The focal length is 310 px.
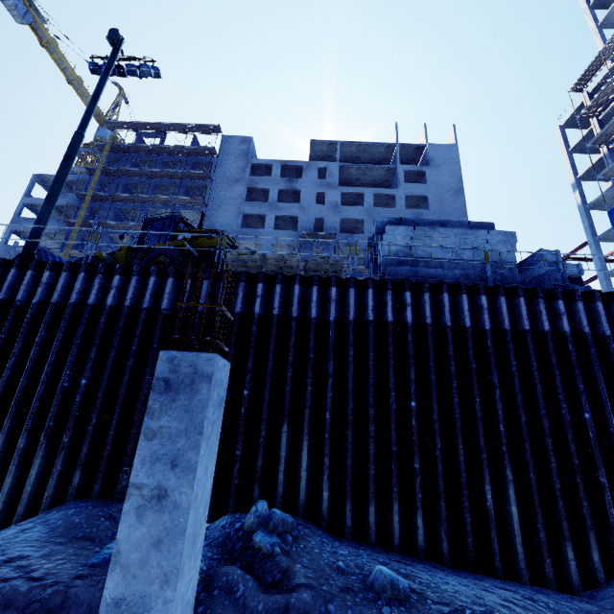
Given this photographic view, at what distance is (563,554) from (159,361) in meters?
8.69

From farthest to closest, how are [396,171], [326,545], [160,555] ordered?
[396,171] → [326,545] → [160,555]

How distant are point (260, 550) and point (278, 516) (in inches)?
22.8

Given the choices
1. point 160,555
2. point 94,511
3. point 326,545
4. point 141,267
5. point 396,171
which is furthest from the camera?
point 396,171

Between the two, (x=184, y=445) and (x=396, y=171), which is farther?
(x=396, y=171)

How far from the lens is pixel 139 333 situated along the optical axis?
7.94 meters

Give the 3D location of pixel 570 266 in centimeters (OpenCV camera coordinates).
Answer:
(785, -122, 916)

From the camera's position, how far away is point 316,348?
25.7ft

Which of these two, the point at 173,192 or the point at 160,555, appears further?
the point at 173,192

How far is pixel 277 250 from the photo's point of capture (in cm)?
3909

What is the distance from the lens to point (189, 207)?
126 ft

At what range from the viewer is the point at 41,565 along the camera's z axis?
4586 millimetres

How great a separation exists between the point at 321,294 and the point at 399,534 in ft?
18.7

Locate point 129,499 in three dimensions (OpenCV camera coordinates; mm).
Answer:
(-1606, 1745, 2785)

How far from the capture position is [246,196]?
3903 centimetres

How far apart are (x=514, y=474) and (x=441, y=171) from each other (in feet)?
136

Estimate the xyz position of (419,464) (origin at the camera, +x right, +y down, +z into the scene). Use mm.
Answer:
(2507, 3510, 6828)

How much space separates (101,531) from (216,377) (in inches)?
199

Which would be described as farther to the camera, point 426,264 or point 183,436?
point 426,264

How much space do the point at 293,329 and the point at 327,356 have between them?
112 centimetres

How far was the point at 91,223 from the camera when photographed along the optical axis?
36.2m

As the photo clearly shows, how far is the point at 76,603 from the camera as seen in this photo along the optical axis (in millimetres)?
3898

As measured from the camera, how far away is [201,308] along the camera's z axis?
26.8 feet
